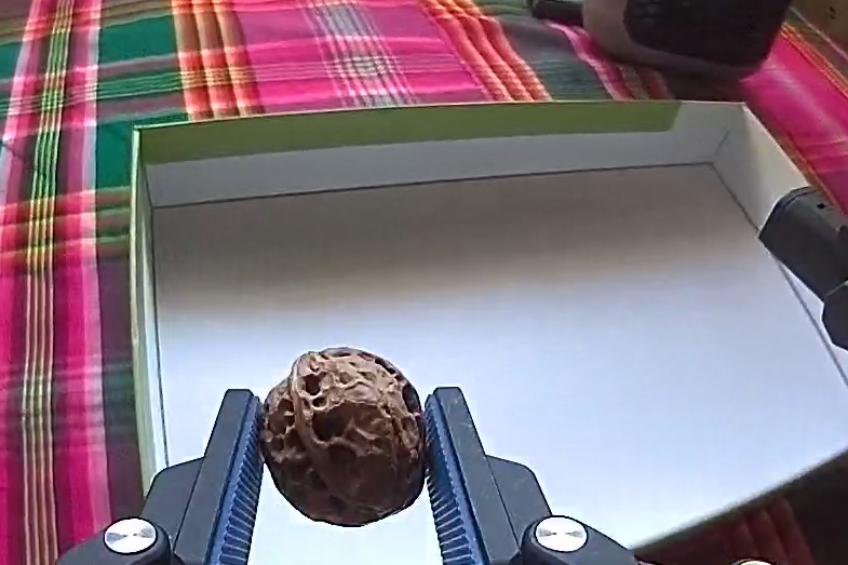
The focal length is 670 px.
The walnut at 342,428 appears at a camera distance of 4.0 in.
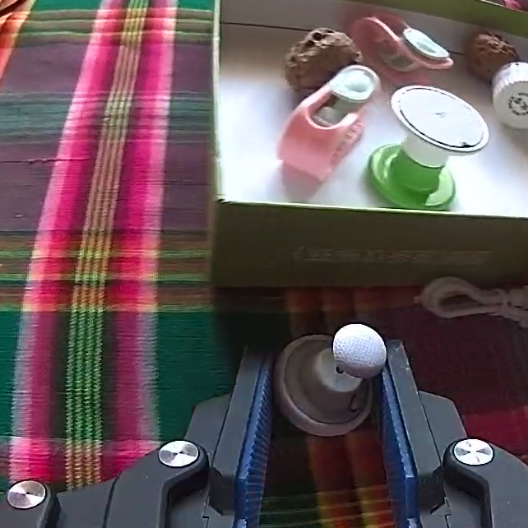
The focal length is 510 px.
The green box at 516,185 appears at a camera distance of 7.8 in.
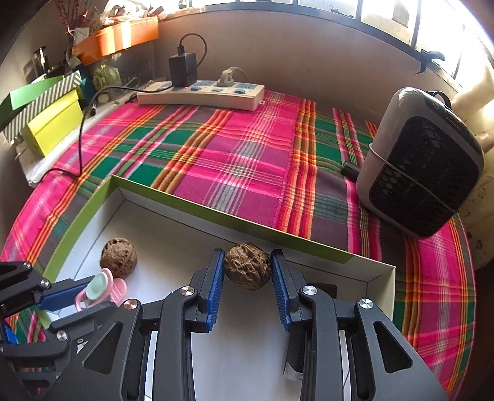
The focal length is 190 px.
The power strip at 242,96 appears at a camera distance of 10.2 in.
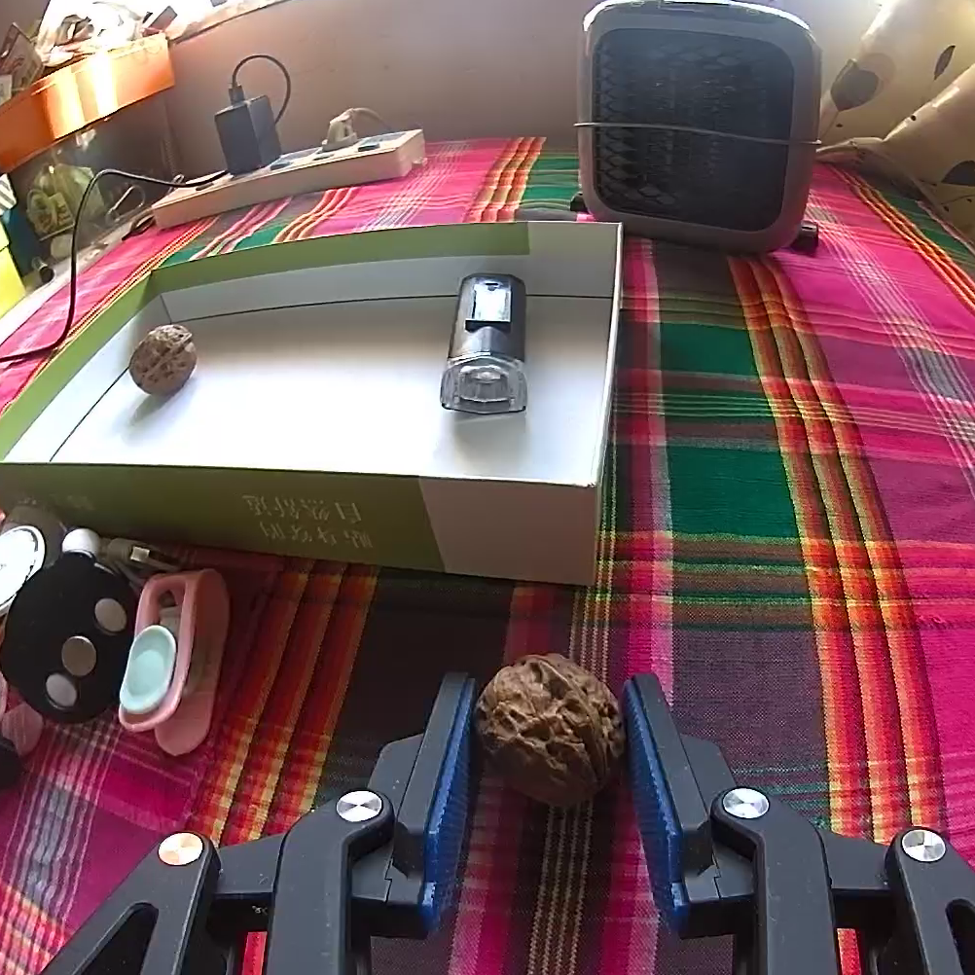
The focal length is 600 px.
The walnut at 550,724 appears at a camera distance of 4.1 in.
